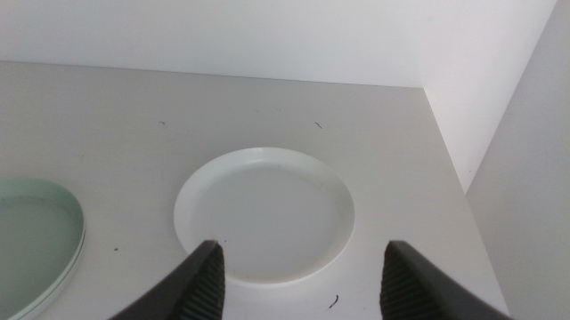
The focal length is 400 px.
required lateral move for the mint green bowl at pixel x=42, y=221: left
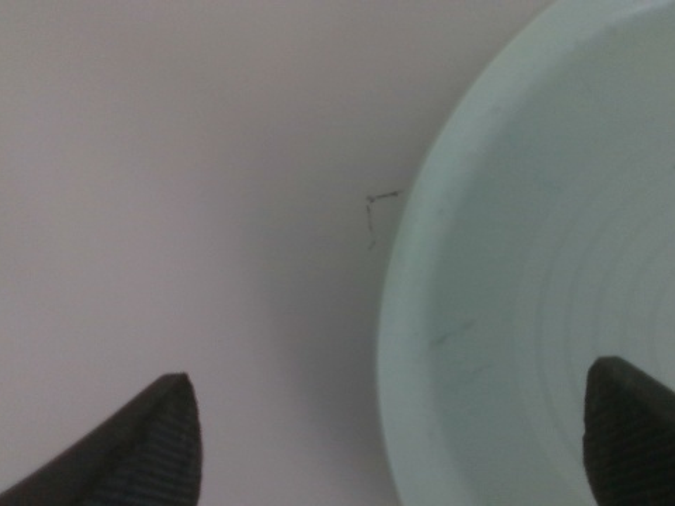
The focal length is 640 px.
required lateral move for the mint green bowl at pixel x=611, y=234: right
